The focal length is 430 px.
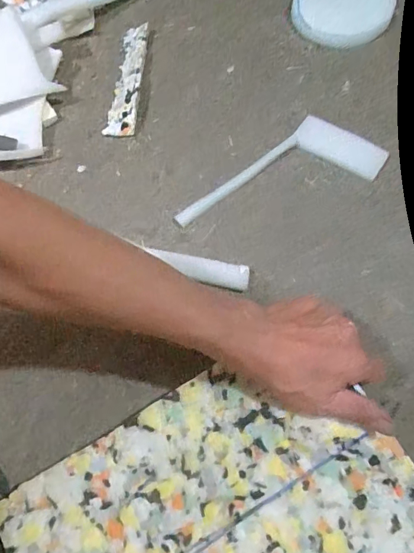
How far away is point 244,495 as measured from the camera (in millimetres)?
340

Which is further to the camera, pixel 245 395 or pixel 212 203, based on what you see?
pixel 212 203

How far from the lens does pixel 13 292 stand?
260mm

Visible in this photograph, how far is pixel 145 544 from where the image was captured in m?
0.330

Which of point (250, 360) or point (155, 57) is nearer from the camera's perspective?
point (250, 360)

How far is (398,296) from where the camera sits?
469 millimetres

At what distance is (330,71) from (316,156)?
0.520 ft

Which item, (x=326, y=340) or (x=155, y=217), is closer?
(x=326, y=340)

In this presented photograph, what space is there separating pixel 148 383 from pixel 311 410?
0.541ft

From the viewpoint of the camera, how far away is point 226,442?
1.168 ft

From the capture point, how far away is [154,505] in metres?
0.340

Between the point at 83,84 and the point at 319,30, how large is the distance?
355mm

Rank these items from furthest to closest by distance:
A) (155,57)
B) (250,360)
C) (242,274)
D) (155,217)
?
(155,57)
(155,217)
(242,274)
(250,360)

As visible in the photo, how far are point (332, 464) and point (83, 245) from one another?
255mm

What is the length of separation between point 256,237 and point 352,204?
125 mm

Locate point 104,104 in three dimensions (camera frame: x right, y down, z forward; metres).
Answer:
(-0.137, -0.229, 0.575)

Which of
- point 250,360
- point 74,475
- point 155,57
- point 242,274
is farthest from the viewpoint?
point 155,57

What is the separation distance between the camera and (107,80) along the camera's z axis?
1.962ft

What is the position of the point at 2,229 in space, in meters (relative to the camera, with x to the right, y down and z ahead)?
(-0.114, -0.026, 0.241)

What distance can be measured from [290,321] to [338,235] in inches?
7.70

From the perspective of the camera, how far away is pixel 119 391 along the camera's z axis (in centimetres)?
42.4

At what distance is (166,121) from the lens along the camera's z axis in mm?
569

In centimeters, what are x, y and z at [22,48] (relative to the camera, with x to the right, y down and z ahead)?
(-23.9, -29.6, 56.0)
